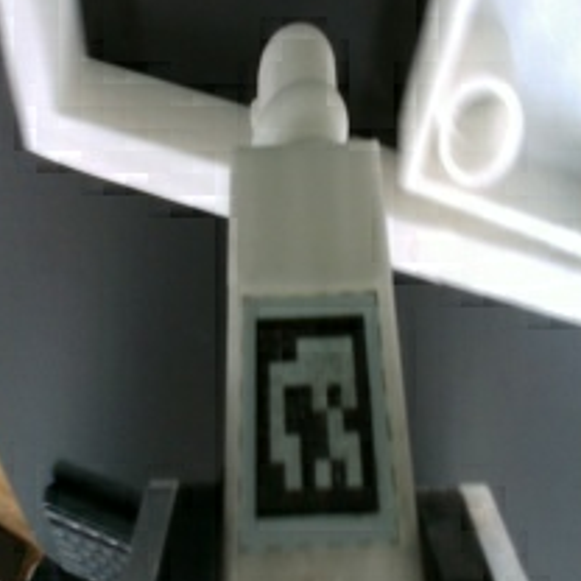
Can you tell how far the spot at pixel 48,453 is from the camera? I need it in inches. 17.7 in
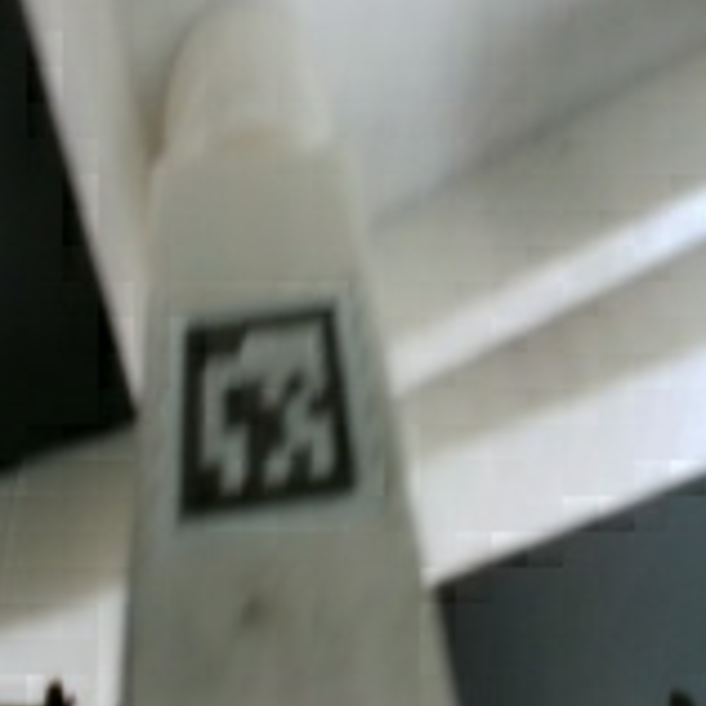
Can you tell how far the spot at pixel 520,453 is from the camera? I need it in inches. 6.0 in
